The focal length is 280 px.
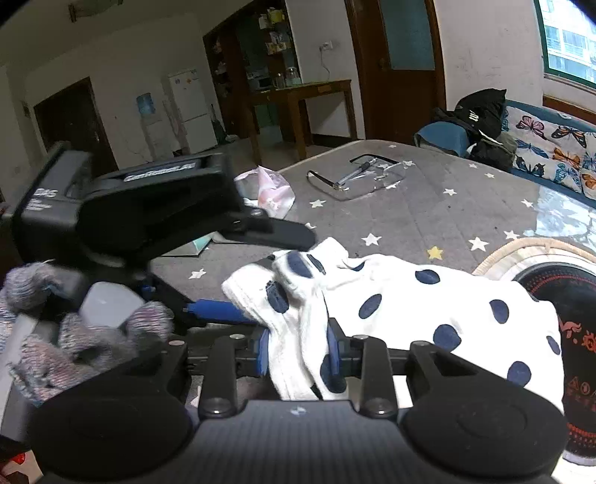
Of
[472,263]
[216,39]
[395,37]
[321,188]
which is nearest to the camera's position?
[472,263]

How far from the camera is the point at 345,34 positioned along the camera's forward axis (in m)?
1.909

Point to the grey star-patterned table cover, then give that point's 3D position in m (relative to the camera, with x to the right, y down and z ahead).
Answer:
(428, 209), at (0.181, -0.068, 0.346)

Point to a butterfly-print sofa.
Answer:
[551, 149]

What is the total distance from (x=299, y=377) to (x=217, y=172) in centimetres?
10.2

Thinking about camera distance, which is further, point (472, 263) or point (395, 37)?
point (395, 37)

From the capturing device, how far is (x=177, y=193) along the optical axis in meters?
0.110

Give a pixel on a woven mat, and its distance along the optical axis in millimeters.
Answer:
(508,255), 246 millimeters

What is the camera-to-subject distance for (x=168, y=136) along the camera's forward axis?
3862mm

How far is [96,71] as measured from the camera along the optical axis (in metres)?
2.656

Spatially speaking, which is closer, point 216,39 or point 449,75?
point 449,75

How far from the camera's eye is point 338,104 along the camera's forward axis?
8.127ft

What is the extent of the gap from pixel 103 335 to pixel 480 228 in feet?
1.249

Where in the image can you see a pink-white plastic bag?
(272, 190)

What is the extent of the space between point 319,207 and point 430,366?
13.56 inches

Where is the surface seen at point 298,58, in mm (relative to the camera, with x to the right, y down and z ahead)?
(17, -2202, 2468)

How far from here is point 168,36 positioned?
3.061 meters

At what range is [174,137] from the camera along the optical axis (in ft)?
12.861

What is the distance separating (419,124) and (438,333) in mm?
2459

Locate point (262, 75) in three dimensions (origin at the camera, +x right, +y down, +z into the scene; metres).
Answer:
(-0.521, -2.731, 3.458)

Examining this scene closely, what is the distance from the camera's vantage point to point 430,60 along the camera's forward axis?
1.698 meters
